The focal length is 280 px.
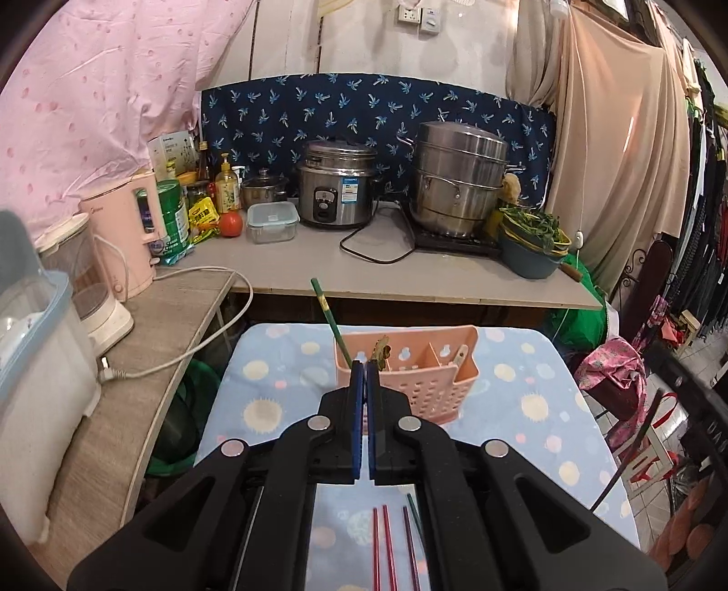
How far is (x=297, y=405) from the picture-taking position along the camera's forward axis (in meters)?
0.397

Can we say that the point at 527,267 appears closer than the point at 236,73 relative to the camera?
Yes

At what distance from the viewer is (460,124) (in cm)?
62.2

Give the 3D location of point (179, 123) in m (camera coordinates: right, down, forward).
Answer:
(-0.692, -0.641, 0.725)

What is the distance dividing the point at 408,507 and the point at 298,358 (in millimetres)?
308

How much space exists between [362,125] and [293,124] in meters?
0.257

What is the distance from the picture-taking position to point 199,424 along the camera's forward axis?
0.549 metres

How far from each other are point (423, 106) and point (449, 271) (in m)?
0.643

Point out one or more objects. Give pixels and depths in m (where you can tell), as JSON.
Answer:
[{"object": "dotted blue tablecloth", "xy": [537, 400], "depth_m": 0.411}, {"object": "green chopstick", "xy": [334, 326], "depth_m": 0.320}, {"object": "pink basket", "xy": [410, 382], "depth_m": 0.302}, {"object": "thin gold utensil", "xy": [381, 353]}]

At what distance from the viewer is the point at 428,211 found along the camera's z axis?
30.03 inches

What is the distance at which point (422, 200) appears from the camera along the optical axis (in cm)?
75.9

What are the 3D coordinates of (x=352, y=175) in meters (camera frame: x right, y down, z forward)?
(-0.034, -0.340, 0.743)

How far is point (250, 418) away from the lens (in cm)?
36.7

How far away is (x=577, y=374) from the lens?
0.800 metres

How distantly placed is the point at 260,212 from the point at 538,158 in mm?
1043

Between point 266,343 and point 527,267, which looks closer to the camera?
point 266,343

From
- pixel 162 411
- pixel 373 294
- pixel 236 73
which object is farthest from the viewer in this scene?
pixel 236 73

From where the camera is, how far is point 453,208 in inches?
28.00
